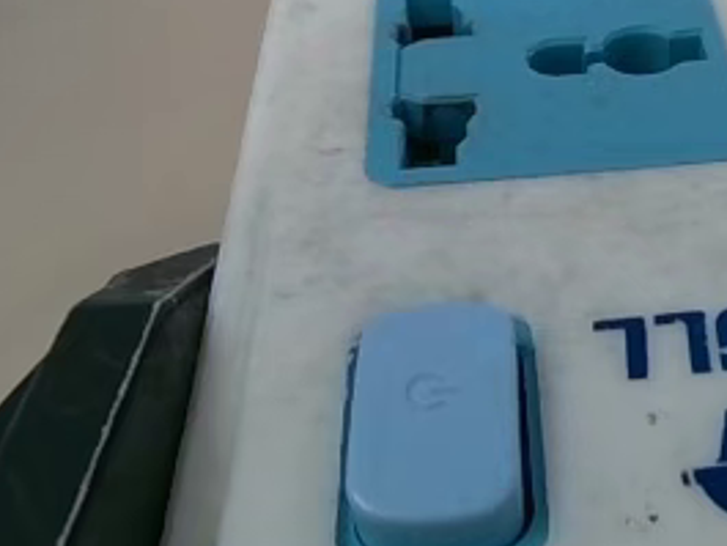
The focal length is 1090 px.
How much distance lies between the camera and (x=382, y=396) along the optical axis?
7.0 centimetres

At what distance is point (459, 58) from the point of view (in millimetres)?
99

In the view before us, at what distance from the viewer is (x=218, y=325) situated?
0.264ft

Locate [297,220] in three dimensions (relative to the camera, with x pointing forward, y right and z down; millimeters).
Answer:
(87, -5, -4)

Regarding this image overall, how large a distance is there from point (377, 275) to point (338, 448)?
15mm

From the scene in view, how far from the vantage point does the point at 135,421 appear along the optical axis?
0.238ft

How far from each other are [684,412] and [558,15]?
0.154 feet

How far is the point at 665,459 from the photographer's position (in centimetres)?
6.8

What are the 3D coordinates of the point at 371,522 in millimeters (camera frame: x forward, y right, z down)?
(66, 1, 15)

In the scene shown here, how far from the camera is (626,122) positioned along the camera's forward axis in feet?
0.293

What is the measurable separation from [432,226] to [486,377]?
0.018m

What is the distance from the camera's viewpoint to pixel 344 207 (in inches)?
3.43

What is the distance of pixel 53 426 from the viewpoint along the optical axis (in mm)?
71

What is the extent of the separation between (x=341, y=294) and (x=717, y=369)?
2.7 centimetres

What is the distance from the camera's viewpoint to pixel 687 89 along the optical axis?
0.091m

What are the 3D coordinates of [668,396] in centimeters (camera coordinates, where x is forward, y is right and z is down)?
(7.1, 2.0, 0.8)

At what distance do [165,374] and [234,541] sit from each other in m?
0.014

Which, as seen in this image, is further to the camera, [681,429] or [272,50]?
[272,50]
